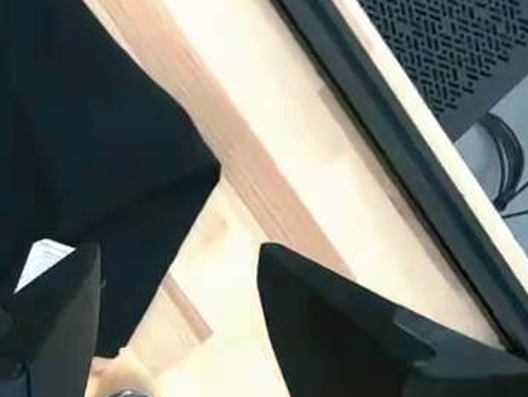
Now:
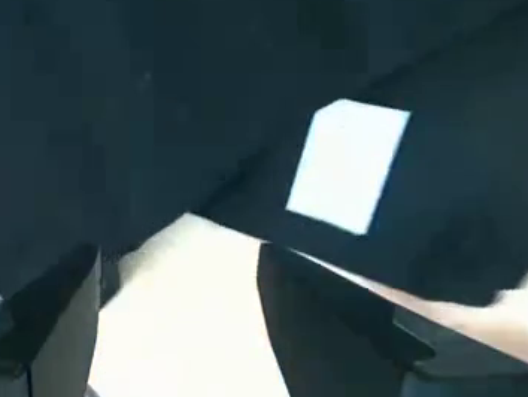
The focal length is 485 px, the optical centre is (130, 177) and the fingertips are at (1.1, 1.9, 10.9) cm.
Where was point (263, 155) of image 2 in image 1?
[1, 267]
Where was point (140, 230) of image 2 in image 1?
out of view
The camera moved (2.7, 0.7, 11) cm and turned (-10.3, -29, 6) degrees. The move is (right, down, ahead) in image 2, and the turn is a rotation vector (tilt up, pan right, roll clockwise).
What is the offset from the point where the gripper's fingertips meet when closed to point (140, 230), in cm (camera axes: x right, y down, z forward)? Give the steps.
Match in image 1: out of view, so can't triangulate
Estimated depth ≈ 19.2 cm
Right of the camera = (x - centre x) · depth / focal length = (140 - 130) · 19.2 / 485 = 0.4 cm
Down from the camera = (y - centre y) · depth / focal length = (230 - 177) · 19.2 / 485 = 2.1 cm
Offset = (right, down, depth) - fingertips = (0.4, 2.1, 19.2) - (1.1, 1.9, 10.9) = (-0.7, 0.2, 8.3) cm
Is that point where the fingertips would close? no
